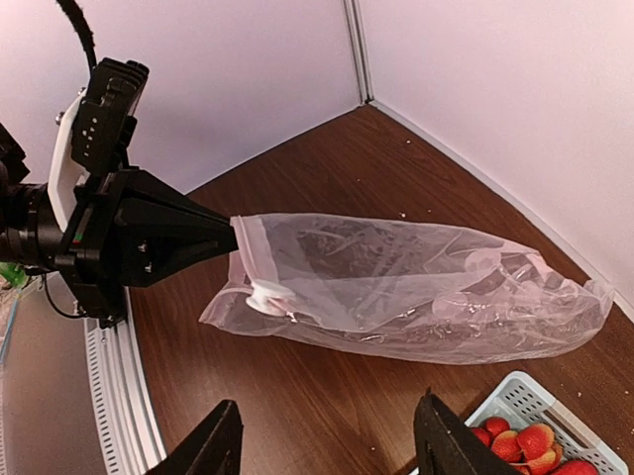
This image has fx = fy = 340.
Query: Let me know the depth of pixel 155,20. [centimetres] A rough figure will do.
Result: 51 cm
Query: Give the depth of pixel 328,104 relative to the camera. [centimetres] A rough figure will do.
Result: 84 cm
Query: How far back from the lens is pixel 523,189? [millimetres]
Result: 529 mm
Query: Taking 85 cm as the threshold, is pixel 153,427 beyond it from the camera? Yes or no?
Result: no
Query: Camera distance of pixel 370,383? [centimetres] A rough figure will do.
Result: 41 cm
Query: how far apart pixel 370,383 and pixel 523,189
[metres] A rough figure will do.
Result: 0.43 m
